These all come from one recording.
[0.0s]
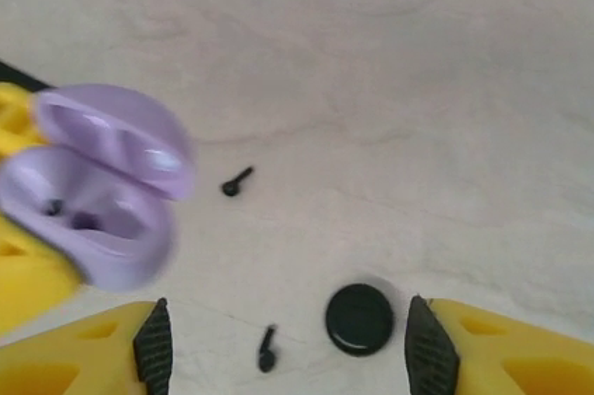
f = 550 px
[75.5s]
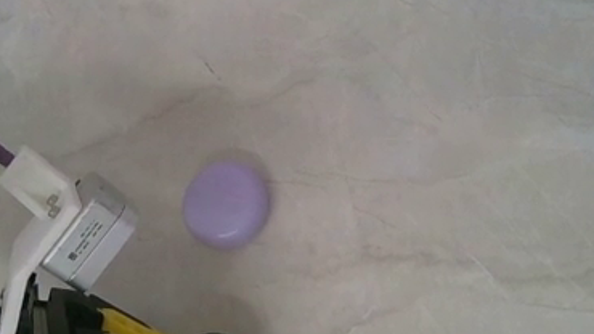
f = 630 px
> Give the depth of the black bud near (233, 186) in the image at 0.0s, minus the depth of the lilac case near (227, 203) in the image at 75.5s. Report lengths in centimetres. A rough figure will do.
12 cm
